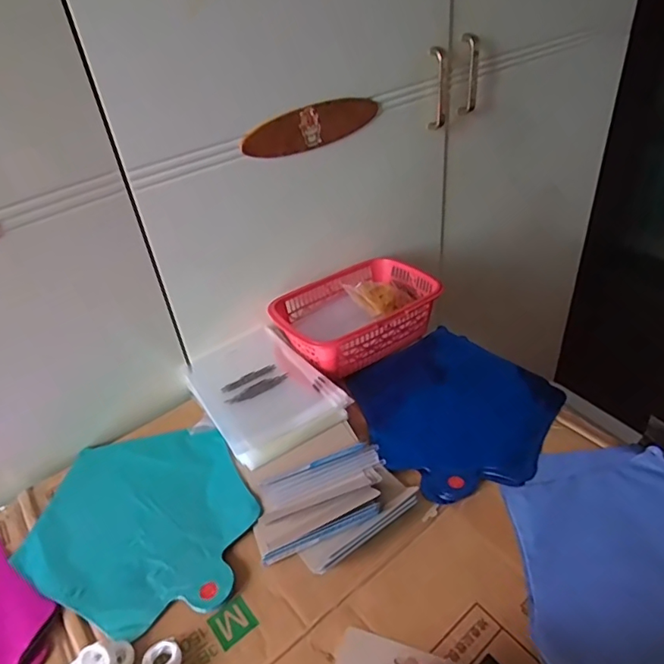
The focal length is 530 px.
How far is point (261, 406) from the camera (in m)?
0.62
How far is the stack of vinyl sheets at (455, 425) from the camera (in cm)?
61.8
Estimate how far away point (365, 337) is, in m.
0.68
